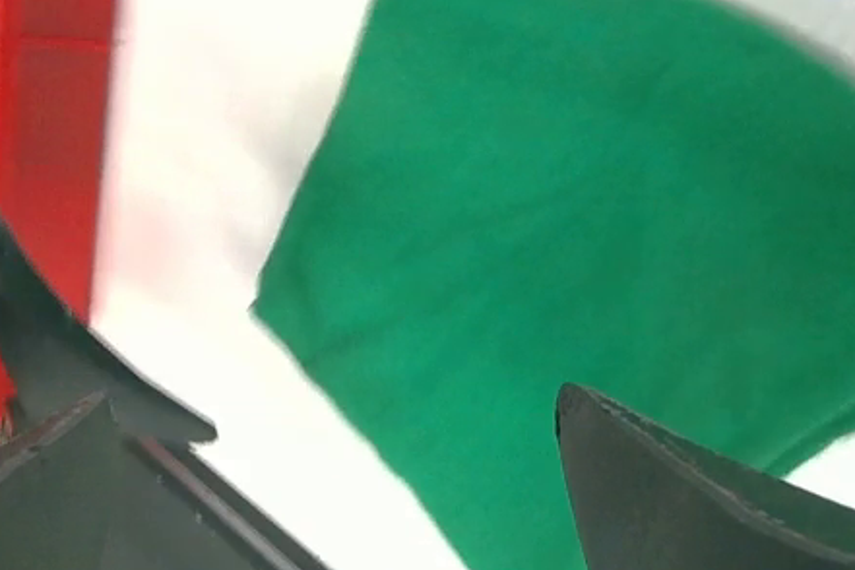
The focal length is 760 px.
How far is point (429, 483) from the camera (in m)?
0.322
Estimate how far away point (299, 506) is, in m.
0.403
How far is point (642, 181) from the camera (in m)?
0.251
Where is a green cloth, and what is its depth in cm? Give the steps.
Pixel: (582, 177)
Opposite edges: (351, 422), (799, 48)
Span in the image = √((799 − 351)² + (422 − 48)²) = 584 px
Actual span ≈ 22.0 cm
Depth = focal length × actual span ÷ span in the image = 760 × 22.0 ÷ 584 = 28.6 cm
